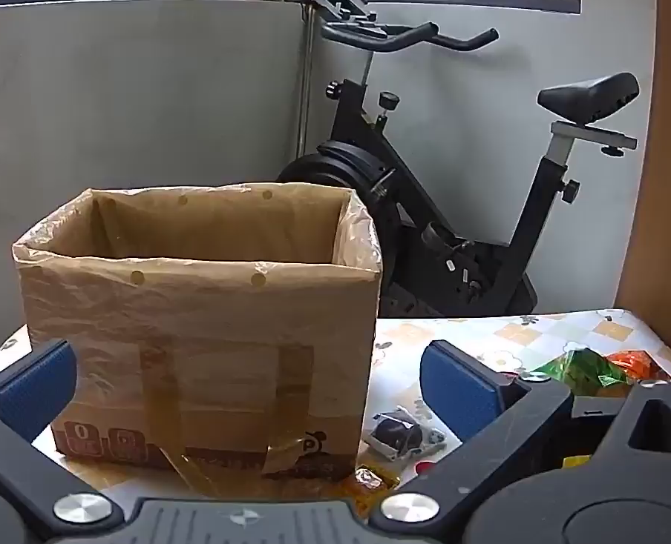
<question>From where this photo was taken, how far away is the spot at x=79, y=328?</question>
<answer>41.8 centimetres</answer>
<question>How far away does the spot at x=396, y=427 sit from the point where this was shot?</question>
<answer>56.1 centimetres</answer>
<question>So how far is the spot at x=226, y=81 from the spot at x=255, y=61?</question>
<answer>13.5 centimetres</answer>
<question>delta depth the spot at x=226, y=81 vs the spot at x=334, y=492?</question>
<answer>111.1 centimetres</answer>
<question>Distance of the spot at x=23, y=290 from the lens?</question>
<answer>40.5 centimetres</answer>
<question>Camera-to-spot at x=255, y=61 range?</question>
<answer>166.4 centimetres</answer>
